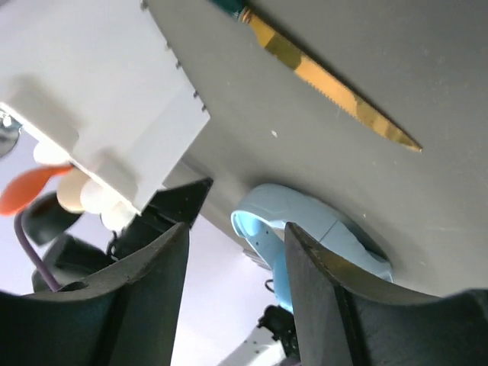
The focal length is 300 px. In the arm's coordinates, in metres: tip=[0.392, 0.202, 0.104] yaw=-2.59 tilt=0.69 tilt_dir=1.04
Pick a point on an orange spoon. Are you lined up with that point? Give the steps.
Orange spoon: at (26, 187)
Going straight down, the gripper lands at: (325, 109)
Error right in the image: about -0.156 m
Error up in the image: about -0.063 m
Image right, in the arm's axes = (cos(yaw), sin(yaw)) = (cos(-2.59), sin(-2.59)) = (-0.852, -0.524)
Image up, in the arm's axes = (-sin(yaw), cos(yaw)) = (0.524, -0.852)
Move = error right * image right + error up * image up = -0.156 * (-0.852, -0.524) + (-0.063) * (0.524, -0.852) = (0.100, 0.135) m
New position = tip + move = (0.392, 0.202) + (0.100, 0.135) = (0.492, 0.337) m
Length of the move = sqrt(0.100^2 + 0.135^2) = 0.168 m
Lined up (within 0.02 m)? 0.168 >= 0.02, so no
